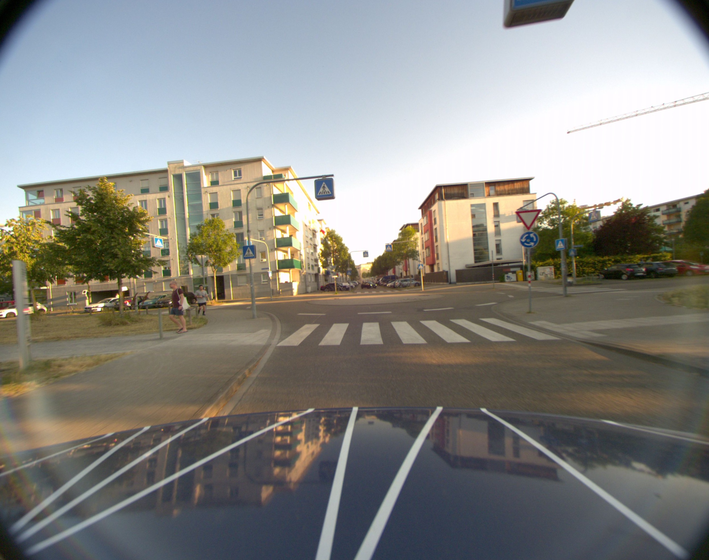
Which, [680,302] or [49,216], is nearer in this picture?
[680,302]

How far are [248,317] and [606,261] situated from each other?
37.4 m

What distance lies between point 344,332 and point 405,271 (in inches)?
2491

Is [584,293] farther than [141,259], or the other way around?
[584,293]

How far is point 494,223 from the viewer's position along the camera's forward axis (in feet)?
121

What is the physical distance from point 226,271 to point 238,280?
6.64 ft

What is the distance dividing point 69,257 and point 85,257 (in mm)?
845

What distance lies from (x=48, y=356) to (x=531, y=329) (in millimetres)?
13681

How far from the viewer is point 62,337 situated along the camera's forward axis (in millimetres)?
9840

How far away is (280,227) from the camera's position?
32.6 meters

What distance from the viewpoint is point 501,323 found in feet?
28.0

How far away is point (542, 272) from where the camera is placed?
93.9 ft

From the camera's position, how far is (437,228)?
38754 mm

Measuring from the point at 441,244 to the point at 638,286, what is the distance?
21.5 metres

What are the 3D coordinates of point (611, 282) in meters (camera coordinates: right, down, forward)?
(22.59, 0.01, 22.03)

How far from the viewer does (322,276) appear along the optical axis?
55.6 meters

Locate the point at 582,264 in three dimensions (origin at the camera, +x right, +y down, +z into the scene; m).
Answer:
(25.92, -2.12, 28.44)

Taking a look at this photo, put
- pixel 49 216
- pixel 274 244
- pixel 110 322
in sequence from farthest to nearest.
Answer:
pixel 49 216
pixel 274 244
pixel 110 322

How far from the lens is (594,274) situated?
28208 mm

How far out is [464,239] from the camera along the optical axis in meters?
37.0

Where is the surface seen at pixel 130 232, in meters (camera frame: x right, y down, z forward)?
(-10.63, -2.37, 11.77)

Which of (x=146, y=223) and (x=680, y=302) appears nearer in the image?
(x=680, y=302)

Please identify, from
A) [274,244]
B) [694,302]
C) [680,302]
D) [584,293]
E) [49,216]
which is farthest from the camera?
[49,216]
